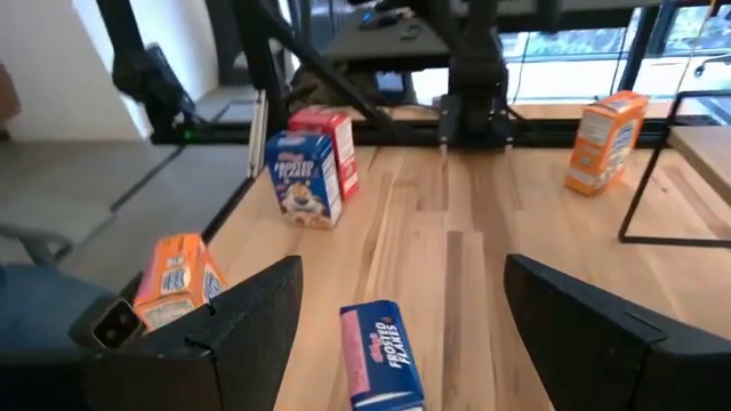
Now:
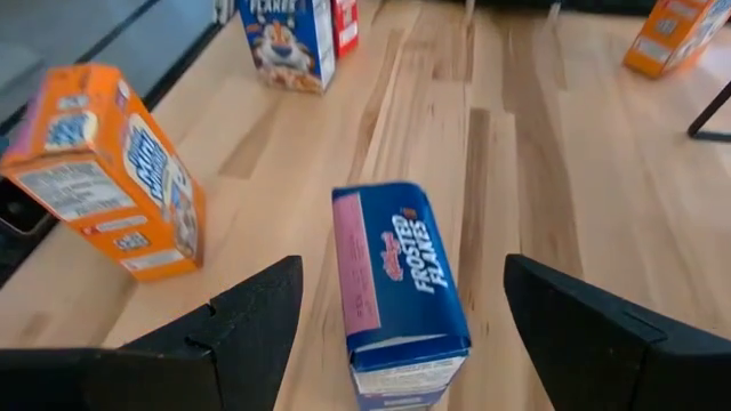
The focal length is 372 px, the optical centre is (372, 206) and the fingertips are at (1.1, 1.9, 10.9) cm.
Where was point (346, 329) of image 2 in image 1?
[350, 393]
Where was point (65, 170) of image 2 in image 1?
[170, 306]
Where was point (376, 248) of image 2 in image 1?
[366, 343]
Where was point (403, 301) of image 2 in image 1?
[382, 373]
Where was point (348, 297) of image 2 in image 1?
[351, 373]
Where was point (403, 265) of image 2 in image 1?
[382, 352]
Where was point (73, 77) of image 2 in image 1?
[174, 243]
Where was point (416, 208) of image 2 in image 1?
[391, 316]
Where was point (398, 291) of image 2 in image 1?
[379, 368]
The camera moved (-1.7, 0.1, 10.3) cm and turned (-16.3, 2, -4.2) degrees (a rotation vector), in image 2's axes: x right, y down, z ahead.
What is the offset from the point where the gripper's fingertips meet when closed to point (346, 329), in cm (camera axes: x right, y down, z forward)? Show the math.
Match in image 1: (350, 393)
Lens distortion: small
Corrected for the turn = (350, 393) rotated by (16.3, -2, 4.2) degrees = (331, 272)
Shift in y = 272 - 329 = -57 px
Pixels from centre = 272 - 206 = 66 px
Depth = (focal length · move down - pixels from centre · move ahead) / shift = (372 · 0.1 - 66 · 10.3) / (-57) = (37.2 - 679.8) / (-57) = -642.6 / (-57) = 11.3 cm
Right of the camera = (x - centre x) · depth / focal length = (346 - 372) · 11.3 / 372 = -0.8 cm
Down from the camera = (y - centre y) · depth / focal length = (329 - 206) · 11.3 / 372 = 3.7 cm
From the fingertips = (right, down, depth) - fingertips = (-0.8, 3.7, 11.3) - (1.1, 1.9, 10.9) = (-1.9, 1.8, 0.4) cm
Between the fingers? no
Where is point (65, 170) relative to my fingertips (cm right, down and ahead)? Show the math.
Match in image 1: (170, 306)
Lens distortion: small
Corrected for the turn = (170, 306) rotated by (16.3, -2, 4.2) degrees = (156, 184)
Shift in x = 156 - 65 = 91 px
Pixels from centre = 156 - 372 = -216 px
Depth = (focal length · move right - pixels from centre · move ahead) / shift = (372 · (-1.7) - (-216) · 10.3) / 91 = (-632.4 - (-2224.8)) / 91 = 1592.4 / 91 = 17.5 cm
Right of the camera ≈ -14.6 cm
Down from the camera ≈ -1.7 cm
From the fingertips = (right, down, depth) - fingertips = (-14.6, -1.7, 17.5) - (1.1, 1.9, 10.9) = (-15.7, -3.6, 6.6) cm
Between the fingers? no
